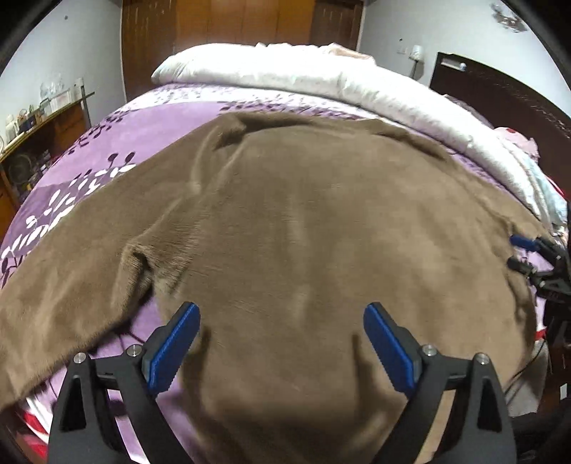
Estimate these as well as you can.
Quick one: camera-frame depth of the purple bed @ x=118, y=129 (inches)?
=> 12.4 in.
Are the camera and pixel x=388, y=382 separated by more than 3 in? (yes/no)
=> Yes.
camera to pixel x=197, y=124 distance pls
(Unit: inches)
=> 12.9 in.
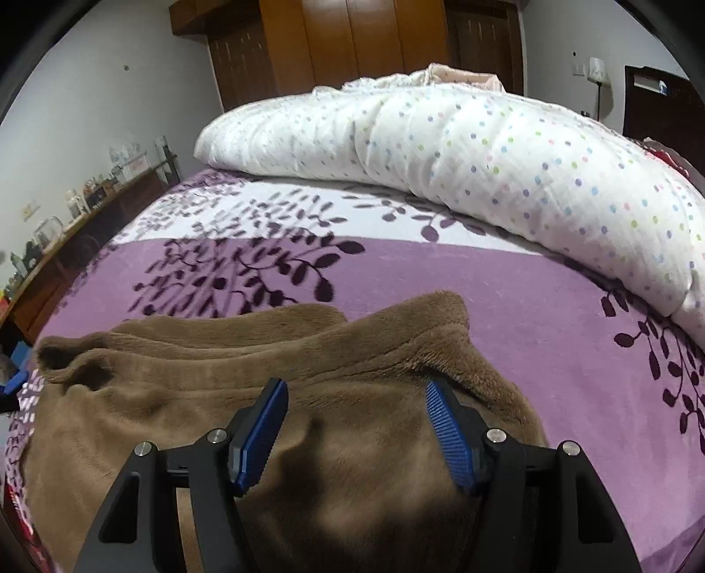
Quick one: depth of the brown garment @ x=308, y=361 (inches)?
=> 6.1 in.
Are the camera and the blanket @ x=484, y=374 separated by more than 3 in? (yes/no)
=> Yes.
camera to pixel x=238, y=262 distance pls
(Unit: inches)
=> 12.0 in.
